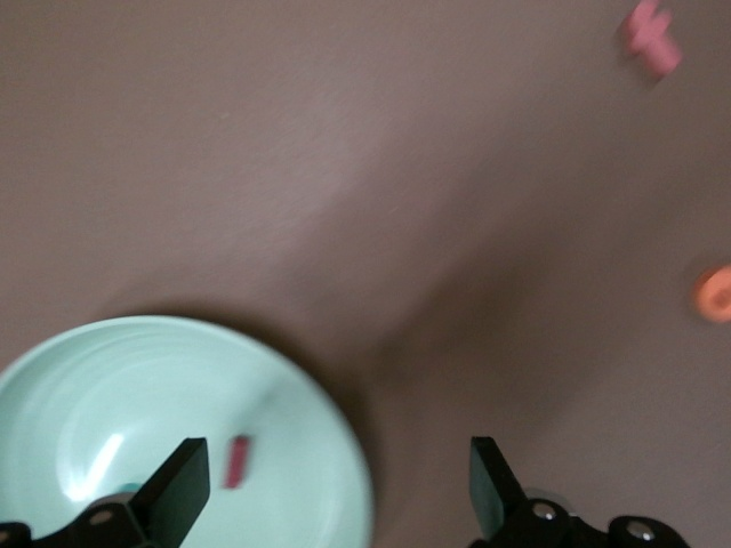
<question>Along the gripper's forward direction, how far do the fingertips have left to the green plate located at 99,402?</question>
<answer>About 0.061 m.</answer>
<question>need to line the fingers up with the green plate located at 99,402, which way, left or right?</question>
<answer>It's left for the green plate located at 99,402.</answer>
